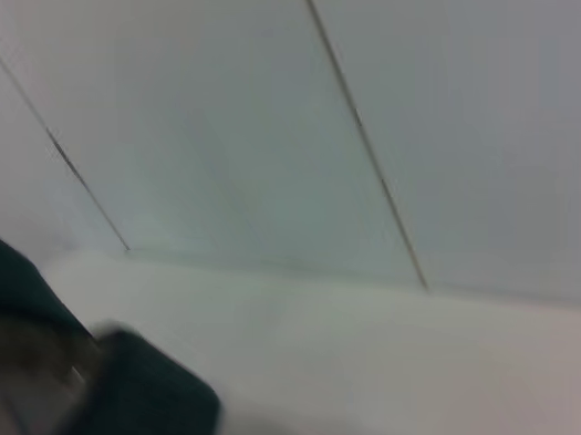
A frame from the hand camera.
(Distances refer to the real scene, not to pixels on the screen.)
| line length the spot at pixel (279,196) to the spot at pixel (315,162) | 6.1 cm |
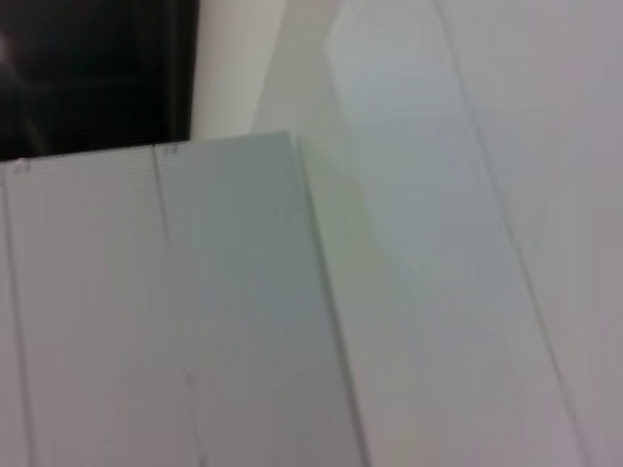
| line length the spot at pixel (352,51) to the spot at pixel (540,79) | 49.6 cm |
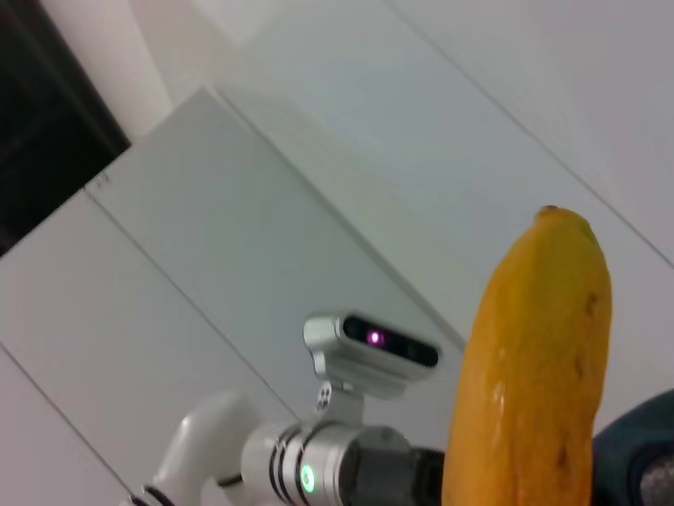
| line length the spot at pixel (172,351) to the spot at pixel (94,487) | 34.0 cm |
